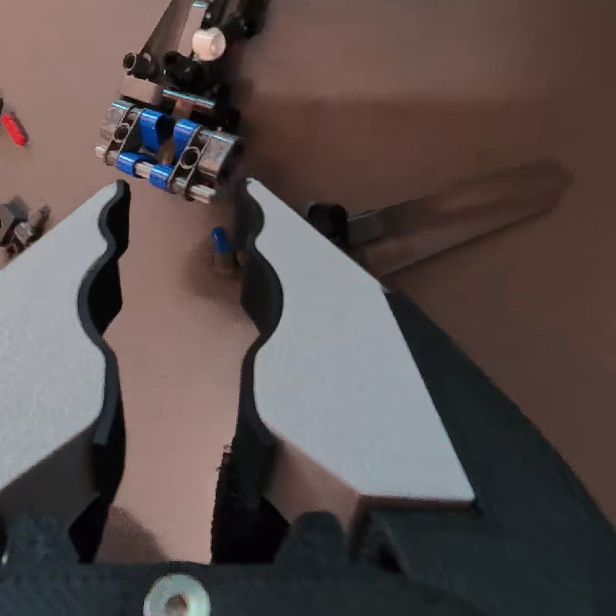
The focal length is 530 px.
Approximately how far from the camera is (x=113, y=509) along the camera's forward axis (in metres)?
0.207

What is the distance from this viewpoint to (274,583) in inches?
2.19

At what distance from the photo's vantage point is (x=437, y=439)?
78mm

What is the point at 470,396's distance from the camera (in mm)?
85

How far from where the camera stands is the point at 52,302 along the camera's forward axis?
84mm

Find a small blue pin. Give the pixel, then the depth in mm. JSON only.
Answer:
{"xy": [221, 242], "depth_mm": 177}

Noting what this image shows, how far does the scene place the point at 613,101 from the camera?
0.158m

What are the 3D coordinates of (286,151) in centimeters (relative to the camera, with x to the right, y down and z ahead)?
(-0.9, -5.4, 17.6)

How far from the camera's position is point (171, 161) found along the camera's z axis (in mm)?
162

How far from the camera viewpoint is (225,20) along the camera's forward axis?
16.8 cm
